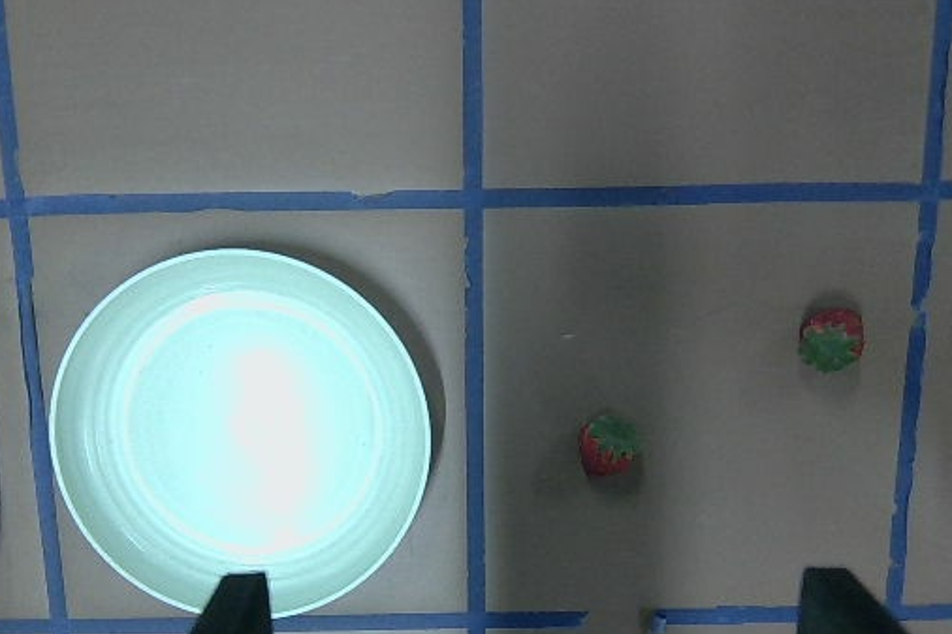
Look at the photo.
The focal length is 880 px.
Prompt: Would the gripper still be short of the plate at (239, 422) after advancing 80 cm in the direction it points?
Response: no

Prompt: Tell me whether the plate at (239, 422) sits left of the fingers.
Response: yes

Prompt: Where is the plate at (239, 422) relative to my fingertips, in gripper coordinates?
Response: left by 14.2 cm, then down by 4.8 cm, then forward by 30.8 cm

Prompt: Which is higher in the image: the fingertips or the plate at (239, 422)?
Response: the plate at (239, 422)

